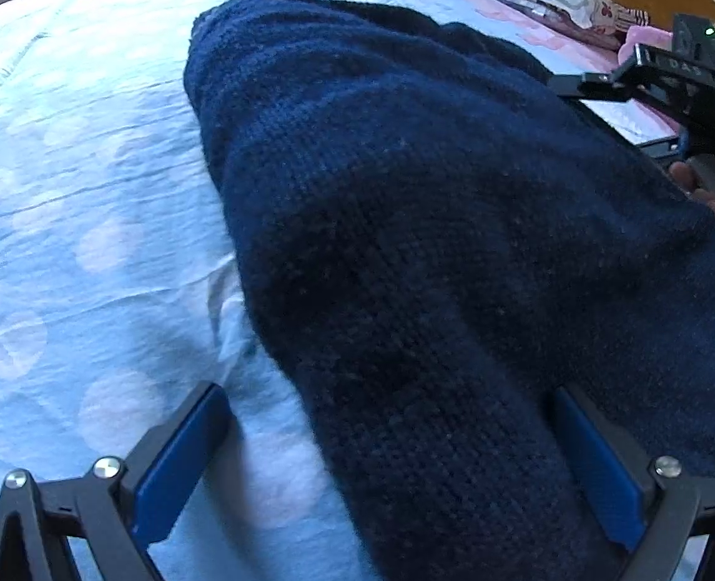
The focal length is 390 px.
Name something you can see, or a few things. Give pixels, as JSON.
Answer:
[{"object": "bed", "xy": [54, 200]}]

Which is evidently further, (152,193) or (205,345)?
(152,193)

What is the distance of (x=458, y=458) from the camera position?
82mm

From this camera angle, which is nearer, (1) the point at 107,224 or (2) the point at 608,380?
(2) the point at 608,380

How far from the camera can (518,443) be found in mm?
84

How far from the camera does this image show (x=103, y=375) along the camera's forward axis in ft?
0.36

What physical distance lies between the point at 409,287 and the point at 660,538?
80 mm

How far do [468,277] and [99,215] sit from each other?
16.2 cm

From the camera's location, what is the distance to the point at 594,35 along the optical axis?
0.64 m

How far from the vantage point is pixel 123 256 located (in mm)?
138

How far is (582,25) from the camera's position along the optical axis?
23.36 inches

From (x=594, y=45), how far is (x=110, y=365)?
106.9cm

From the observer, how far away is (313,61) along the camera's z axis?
0.394ft

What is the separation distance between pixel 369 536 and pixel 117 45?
1.393ft

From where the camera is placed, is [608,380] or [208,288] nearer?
[608,380]

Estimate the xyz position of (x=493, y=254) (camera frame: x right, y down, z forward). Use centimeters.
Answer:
(3.9, -1.0, 10.6)

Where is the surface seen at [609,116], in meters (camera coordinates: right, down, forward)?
(0.303, -0.211, 0.357)

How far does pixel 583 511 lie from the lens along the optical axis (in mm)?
76
